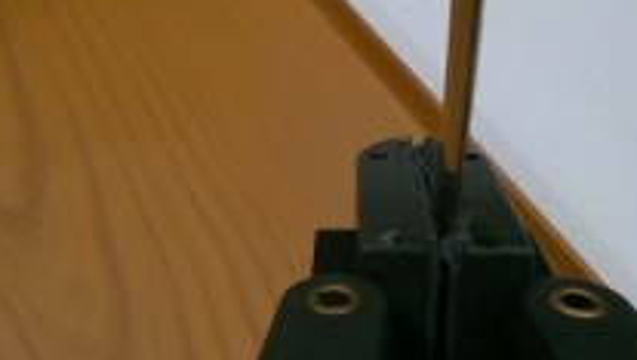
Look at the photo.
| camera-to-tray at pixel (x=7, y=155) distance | 24.7 cm. |
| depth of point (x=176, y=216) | 23.3 cm. |
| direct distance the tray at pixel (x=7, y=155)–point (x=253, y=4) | 11.4 cm. |
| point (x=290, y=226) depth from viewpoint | 23.1 cm. |
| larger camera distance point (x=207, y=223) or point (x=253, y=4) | Point (x=253, y=4). |
